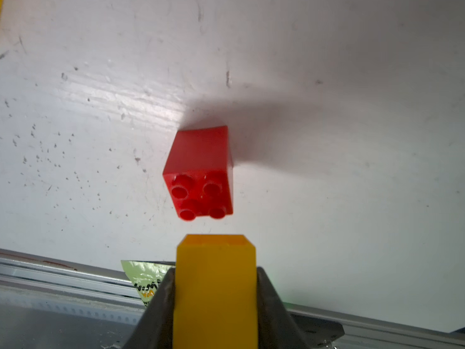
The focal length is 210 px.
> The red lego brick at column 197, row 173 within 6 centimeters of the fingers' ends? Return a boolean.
true
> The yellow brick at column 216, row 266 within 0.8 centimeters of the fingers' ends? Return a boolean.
false
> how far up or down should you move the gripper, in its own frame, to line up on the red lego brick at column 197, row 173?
3.6 centimeters up
